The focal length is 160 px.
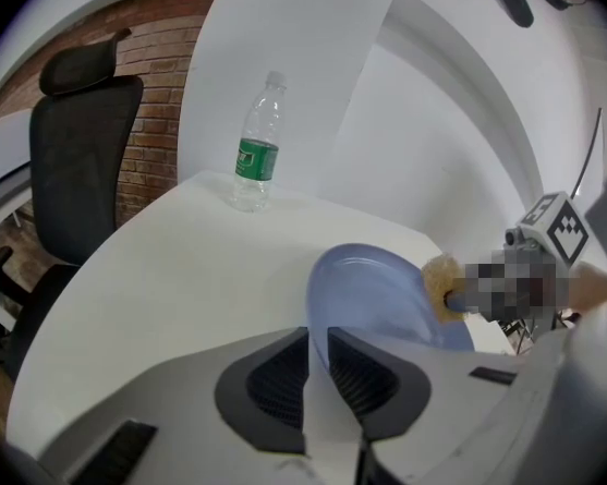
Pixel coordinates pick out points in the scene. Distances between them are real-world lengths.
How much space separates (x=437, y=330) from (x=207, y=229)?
1.215ft

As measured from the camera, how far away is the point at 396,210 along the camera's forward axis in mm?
528

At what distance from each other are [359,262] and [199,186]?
0.35m

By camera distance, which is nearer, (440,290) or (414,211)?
(440,290)

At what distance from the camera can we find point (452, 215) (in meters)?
0.69

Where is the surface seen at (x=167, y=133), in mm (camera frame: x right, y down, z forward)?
(-534, -435, 470)

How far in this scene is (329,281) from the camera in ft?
0.67

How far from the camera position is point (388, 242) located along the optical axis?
14.93 inches

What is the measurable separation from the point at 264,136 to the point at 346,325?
278mm

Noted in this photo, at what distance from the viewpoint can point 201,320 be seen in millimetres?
122

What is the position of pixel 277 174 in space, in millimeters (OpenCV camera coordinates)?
(-70, -181, 419)

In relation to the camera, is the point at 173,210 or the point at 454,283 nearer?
the point at 454,283

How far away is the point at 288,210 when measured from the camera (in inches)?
13.33

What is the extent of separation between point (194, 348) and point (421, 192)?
770mm

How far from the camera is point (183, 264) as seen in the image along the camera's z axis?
6.27 inches

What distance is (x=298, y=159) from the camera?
39.9cm

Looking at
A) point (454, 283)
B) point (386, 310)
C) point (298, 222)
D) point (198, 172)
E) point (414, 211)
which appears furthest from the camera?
point (414, 211)

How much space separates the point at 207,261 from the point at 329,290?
0.15 metres

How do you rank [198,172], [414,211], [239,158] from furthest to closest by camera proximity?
[414,211] > [198,172] > [239,158]

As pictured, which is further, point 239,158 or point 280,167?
point 280,167

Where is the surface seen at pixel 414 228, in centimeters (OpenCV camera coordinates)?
(47.2, -6.3, 62.1)

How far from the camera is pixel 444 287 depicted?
0.497ft

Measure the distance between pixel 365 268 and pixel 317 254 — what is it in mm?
80
